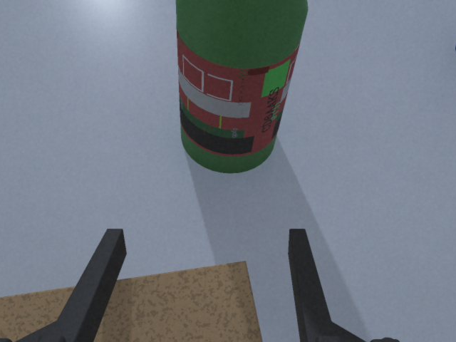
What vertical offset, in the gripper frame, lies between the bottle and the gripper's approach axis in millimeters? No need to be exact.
Up: 52 mm

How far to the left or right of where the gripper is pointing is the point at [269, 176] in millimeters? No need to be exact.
Right: 27 mm

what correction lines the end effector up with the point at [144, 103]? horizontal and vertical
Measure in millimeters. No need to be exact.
Left: 42 mm and up: 17 mm

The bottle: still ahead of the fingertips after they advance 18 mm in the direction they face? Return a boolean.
True

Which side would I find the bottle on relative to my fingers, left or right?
Right

